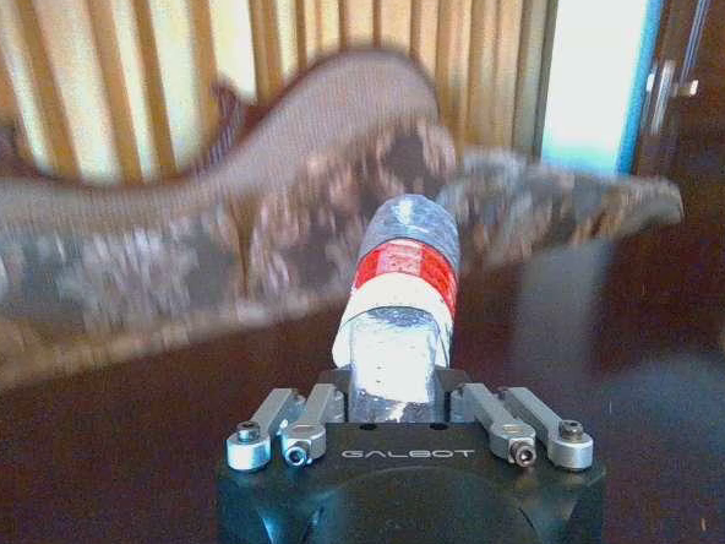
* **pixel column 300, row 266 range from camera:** 1.35 metres
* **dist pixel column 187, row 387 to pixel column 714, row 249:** 0.60 metres
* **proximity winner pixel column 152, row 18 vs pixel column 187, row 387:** Pixel column 187, row 387
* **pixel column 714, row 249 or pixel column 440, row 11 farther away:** Pixel column 440, row 11
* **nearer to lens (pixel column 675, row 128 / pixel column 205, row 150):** Pixel column 205, row 150
